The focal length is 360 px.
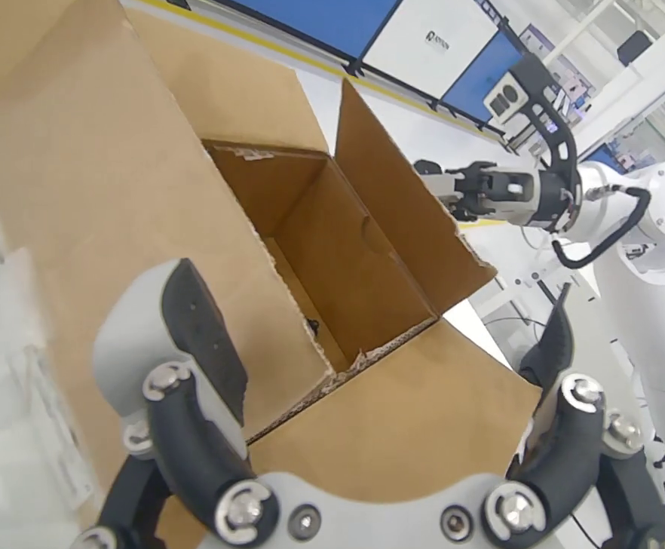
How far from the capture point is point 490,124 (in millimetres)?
5169

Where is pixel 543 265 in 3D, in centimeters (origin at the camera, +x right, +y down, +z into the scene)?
(96.7, -4.0, 154.6)

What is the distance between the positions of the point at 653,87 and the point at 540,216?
275.40 inches

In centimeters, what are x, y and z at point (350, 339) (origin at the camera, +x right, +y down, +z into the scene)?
(2.4, 8.4, 46.9)

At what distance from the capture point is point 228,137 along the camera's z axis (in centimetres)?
33.9

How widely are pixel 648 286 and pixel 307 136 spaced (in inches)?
15.58

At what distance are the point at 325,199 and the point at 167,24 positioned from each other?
0.752 ft

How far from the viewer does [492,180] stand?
0.971 feet

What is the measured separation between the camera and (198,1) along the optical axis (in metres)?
2.23

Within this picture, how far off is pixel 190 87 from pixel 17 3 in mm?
122

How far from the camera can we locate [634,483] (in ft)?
0.21

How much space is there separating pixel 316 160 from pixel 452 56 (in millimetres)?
3962

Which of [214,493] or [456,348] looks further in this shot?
[456,348]

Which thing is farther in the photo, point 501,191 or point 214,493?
point 501,191

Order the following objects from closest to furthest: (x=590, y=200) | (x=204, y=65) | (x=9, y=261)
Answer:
(x=9, y=261) < (x=590, y=200) < (x=204, y=65)

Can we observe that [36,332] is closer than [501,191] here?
Yes

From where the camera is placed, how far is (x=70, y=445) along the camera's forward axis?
0.18 metres

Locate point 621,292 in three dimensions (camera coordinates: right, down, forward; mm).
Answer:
(302, 19, 338)

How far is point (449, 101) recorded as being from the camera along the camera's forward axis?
13.694ft

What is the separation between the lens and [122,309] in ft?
0.29

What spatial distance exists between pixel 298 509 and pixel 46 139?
0.849 ft

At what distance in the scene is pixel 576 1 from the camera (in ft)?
16.87

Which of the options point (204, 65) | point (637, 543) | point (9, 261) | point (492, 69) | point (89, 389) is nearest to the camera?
point (637, 543)
